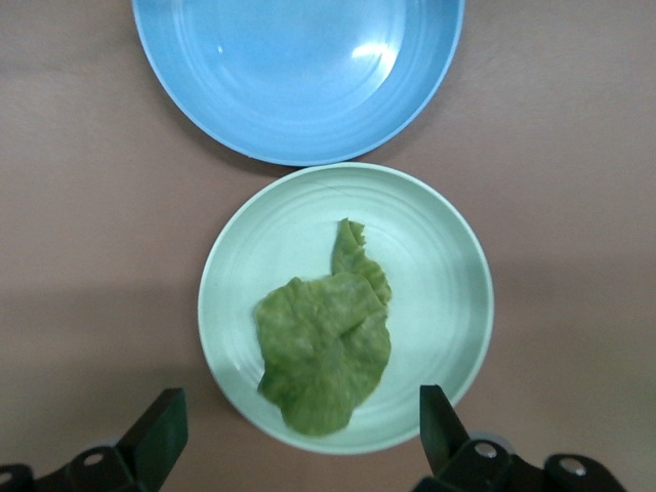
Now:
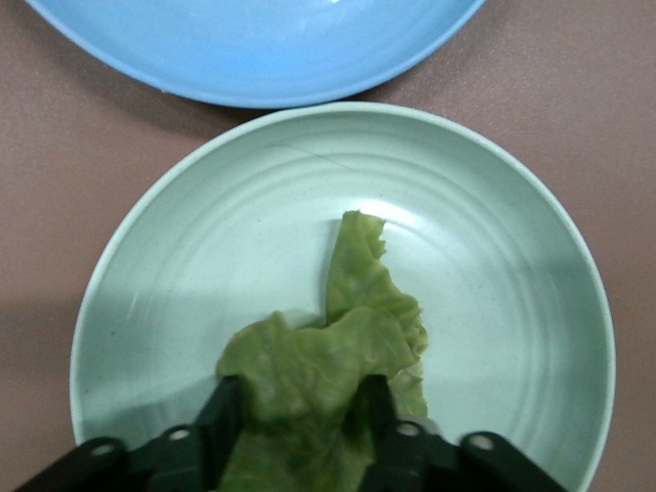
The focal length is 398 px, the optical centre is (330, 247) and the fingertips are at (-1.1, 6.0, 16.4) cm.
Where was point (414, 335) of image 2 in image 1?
[384, 292]
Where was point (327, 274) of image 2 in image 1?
[333, 253]
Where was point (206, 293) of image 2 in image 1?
[264, 264]
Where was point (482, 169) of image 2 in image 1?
[422, 198]
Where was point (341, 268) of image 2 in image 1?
[341, 250]
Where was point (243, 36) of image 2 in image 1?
[290, 119]
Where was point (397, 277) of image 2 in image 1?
[373, 256]
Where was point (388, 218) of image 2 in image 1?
[371, 223]
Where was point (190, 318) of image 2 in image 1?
[255, 277]
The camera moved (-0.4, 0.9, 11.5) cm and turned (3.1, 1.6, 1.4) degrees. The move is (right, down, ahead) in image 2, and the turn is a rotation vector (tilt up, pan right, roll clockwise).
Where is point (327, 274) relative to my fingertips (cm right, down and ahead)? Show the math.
In image 1: (333, 253)
Lens distortion: small
Without the rotation = (333, 253) rotated by (-3.1, -1.6, -1.4) degrees = (322, 275)
Parallax in x = 322 - 327 = -5 px, too small to triangulate
Depth by eye ≈ 15.7 cm
Right of the camera = (x - centre x) * depth / focal length = (327 - 330) * 15.7 / 398 = -0.1 cm
Down from the camera = (y - centre y) * depth / focal length = (274 - 247) * 15.7 / 398 = 1.1 cm
From the fingertips = (right, down, depth) - fingertips = (-0.1, 1.1, 15.7) - (-1.1, 6.0, 16.4) = (1.0, -4.9, -0.7) cm
Between the fingers? no
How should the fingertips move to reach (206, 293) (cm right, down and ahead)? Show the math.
In image 1: (264, 264)
Lens distortion: small
Without the rotation = (264, 264) rotated by (-3.1, -1.6, -1.4) degrees = (253, 288)
Parallax in x = 253 - 206 = 47 px
Pixels from centre = 253 - 330 = -77 px
Depth = (focal length * move right - pixels from centre * move ahead) / parallax = (398 * (-0.4) - (-77) * 11.5) / 47 = (-159.2 - (-885.5)) / 47 = 726.3 / 47 = 15.5 cm
Right of the camera = (x - centre x) * depth / focal length = (206 - 330) * 15.5 / 398 = -4.8 cm
Down from the camera = (y - centre y) * depth / focal length = (293 - 247) * 15.5 / 398 = 1.8 cm
From the fingertips = (right, down, depth) - fingertips = (-4.8, 1.8, 15.5) - (-1.1, 6.0, 16.4) = (-3.7, -4.2, -0.9) cm
Between the fingers? no
